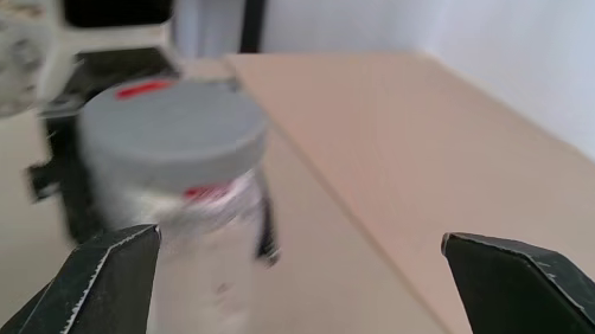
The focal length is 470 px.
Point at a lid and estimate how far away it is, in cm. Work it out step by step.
Location: (185, 134)
Edges: (79, 133), (263, 137)
Span in the image = √((263 − 79)² + (137 − 133)²) = 184 px
Real span ≈ 5.1 cm
Depth = focal length × real span ÷ span in the image = 470 × 5.1 ÷ 184 = 13.0 cm
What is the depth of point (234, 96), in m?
0.146
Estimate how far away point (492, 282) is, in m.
0.085
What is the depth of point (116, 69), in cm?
17.9
